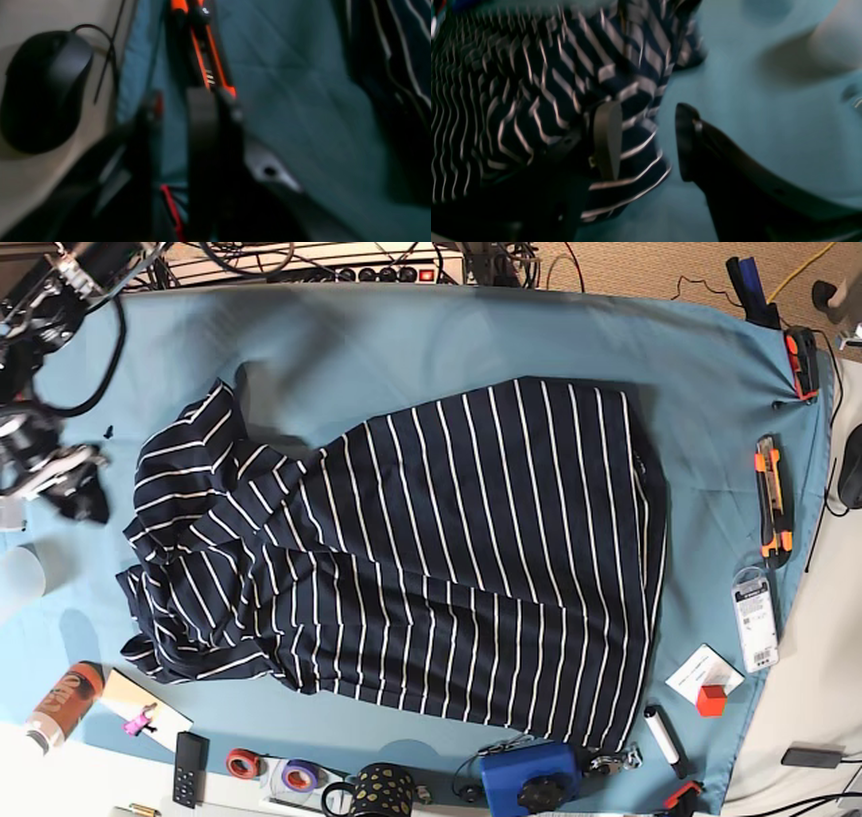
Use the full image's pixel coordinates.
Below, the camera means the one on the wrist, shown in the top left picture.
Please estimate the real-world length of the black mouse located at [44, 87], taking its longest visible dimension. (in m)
It's 0.104 m long.

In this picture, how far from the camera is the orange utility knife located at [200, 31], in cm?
I'd say 31.3 cm.

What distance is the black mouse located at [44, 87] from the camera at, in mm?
The black mouse located at [44, 87] sits about 276 mm away.

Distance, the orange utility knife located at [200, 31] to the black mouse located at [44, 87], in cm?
I get 13.7 cm.

